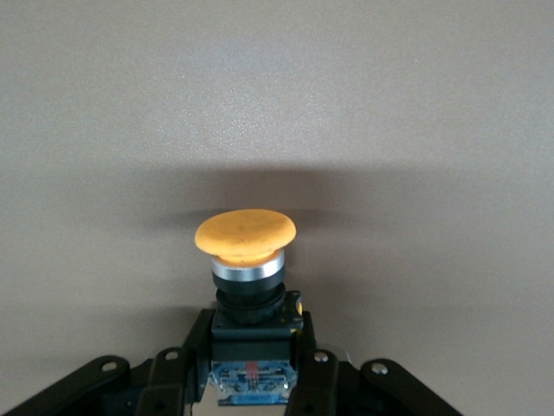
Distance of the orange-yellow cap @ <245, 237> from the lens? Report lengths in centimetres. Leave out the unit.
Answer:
12.5
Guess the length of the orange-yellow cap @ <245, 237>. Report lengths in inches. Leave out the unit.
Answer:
1.5
